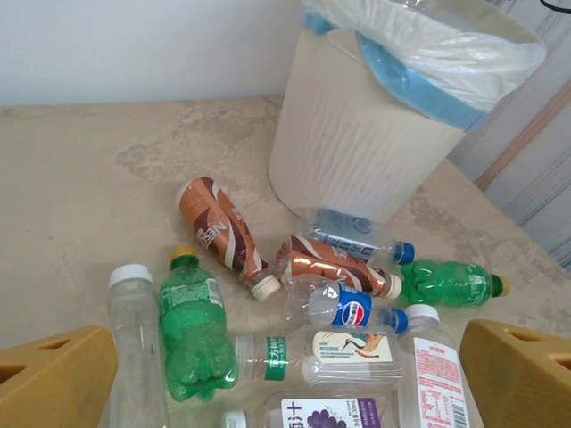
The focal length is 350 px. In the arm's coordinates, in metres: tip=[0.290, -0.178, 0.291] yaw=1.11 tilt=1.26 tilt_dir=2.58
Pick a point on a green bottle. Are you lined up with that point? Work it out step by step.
Green bottle: at (192, 331)
Where the gripper would land if lowered straight down: below the image
Error right in the image ≈ -0.022 m
Error up in the image ≈ 0.101 m
Image right, in the arm's axes = (cos(yaw), sin(yaw)) = (cos(1.11), sin(1.11)) = (0.445, 0.896)
Image up, in the arm's axes = (-sin(yaw), cos(yaw)) = (-0.896, 0.445)
Move = error right * image right + error up * image up = -0.022 * (0.445, 0.896) + 0.101 * (-0.896, 0.445) = (-0.100, 0.025) m
Goal = tip + move = (0.290, -0.178) + (-0.100, 0.025) = (0.190, -0.153) m
Length of the move = sqrt((-0.100)^2 + 0.025^2) = 0.103 m
Lined up (within 0.02 m)? 0.103 >= 0.02, so no
